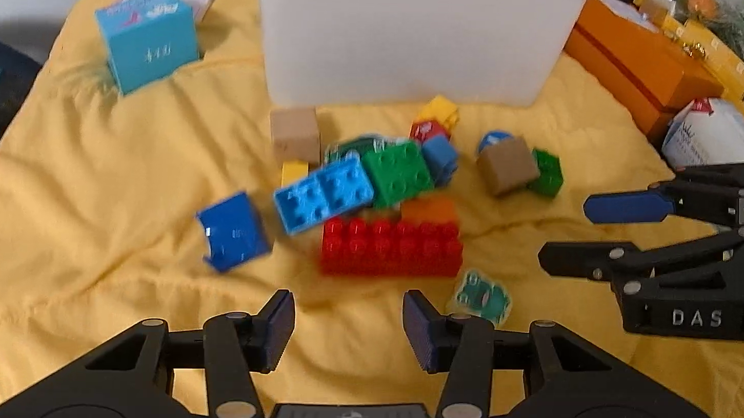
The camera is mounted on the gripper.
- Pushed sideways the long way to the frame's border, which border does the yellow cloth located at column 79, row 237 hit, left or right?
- Right.
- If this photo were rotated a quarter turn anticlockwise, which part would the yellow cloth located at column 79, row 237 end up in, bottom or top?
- Bottom.
